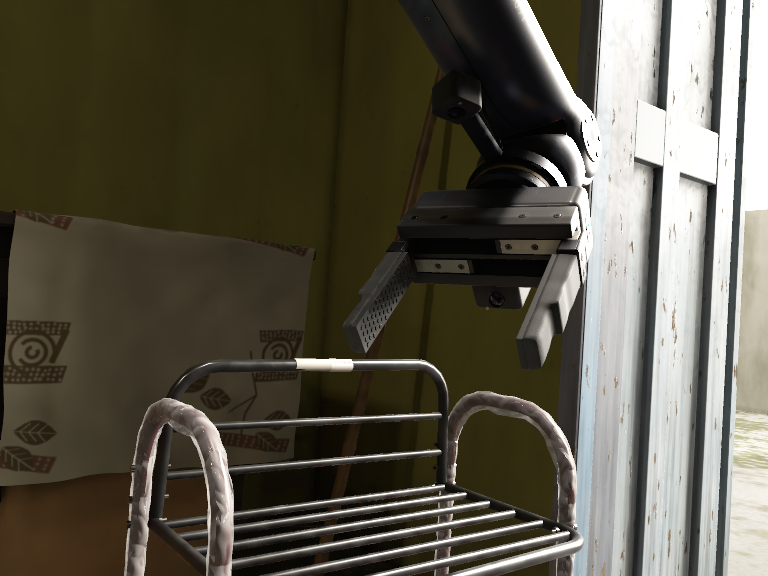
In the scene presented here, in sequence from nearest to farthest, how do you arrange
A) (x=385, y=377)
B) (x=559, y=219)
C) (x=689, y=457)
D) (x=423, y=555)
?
(x=559, y=219)
(x=689, y=457)
(x=423, y=555)
(x=385, y=377)

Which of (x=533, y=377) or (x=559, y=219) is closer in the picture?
(x=559, y=219)

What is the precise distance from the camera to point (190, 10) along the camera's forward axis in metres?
1.880

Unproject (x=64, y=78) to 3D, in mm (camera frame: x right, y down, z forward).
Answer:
(-796, -522, 1693)

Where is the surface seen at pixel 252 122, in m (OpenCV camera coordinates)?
(-0.386, -0.485, 1.993)

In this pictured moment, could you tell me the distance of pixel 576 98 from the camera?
0.488 metres

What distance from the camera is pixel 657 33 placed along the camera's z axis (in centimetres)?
120.8

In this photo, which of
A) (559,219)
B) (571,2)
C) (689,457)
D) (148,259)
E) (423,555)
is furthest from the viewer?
(423,555)

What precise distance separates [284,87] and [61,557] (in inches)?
55.73

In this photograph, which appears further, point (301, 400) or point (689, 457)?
point (301, 400)

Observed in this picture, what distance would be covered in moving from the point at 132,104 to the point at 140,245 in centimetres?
76.5

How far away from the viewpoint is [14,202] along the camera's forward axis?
1631mm

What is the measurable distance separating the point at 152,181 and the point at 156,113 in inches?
7.24

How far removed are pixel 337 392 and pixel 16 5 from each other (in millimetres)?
1310

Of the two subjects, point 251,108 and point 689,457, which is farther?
point 251,108

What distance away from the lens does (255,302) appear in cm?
132.6

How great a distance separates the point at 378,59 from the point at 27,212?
1211 mm

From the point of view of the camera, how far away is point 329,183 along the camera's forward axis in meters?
2.151

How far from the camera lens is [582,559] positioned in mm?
1060

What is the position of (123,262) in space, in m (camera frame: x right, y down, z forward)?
(-0.450, -0.044, 1.175)

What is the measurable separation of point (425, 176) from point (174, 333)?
83.4cm

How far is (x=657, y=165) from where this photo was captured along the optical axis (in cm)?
118.7

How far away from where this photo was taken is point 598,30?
1.073 m
